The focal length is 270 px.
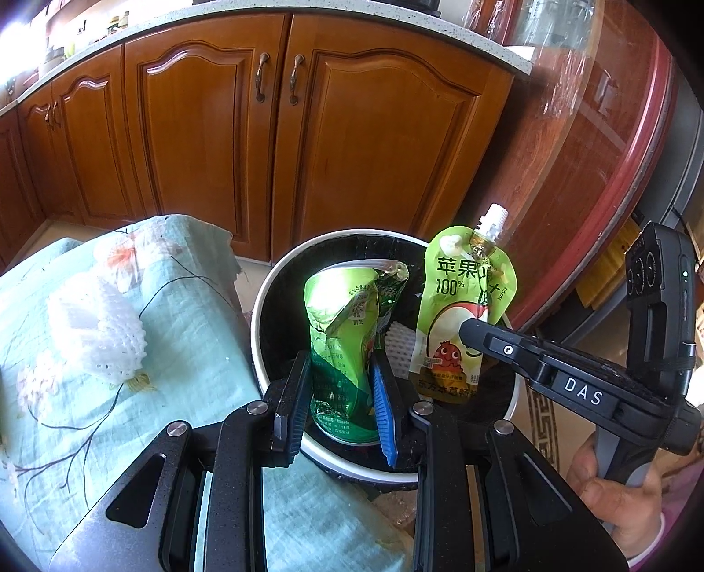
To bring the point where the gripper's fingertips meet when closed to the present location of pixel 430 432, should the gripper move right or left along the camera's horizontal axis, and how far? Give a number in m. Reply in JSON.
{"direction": "right", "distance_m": 0.026}

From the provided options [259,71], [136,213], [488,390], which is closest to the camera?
[488,390]

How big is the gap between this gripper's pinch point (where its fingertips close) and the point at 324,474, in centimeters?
7.4

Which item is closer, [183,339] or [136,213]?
[183,339]

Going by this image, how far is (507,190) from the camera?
1.610ft

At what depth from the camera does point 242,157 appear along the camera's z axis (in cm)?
56.5

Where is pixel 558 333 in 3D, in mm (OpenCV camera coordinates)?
(871, 173, 808)

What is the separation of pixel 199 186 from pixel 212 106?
23.4 cm

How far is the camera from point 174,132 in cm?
50.8

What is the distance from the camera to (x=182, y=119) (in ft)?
1.581

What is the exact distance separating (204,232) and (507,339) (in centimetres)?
31.6

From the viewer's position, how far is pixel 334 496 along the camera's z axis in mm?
122

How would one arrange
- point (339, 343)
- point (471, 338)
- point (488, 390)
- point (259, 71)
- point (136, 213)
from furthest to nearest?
point (136, 213) → point (259, 71) → point (488, 390) → point (471, 338) → point (339, 343)

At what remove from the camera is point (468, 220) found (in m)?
0.655

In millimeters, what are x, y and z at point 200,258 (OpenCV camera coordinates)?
(-136, -31, 242)

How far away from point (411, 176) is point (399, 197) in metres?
0.064

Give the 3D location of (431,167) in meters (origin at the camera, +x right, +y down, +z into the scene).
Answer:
(0.205, -0.269, 0.531)

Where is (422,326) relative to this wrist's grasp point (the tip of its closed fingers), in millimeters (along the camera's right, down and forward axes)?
(58, -10, 48)

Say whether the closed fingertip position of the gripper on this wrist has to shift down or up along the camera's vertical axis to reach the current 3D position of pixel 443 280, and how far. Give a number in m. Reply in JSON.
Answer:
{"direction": "up", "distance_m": 0.041}

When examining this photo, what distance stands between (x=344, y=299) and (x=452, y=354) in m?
0.106

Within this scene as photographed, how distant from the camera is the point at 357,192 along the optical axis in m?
0.609

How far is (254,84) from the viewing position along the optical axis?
421 millimetres

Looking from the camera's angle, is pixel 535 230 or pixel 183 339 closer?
pixel 183 339

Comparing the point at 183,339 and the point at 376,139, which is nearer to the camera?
the point at 183,339

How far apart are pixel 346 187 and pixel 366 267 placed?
1.779 feet

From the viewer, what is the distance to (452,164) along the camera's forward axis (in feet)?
1.683

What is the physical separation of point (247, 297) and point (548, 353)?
29.93 inches
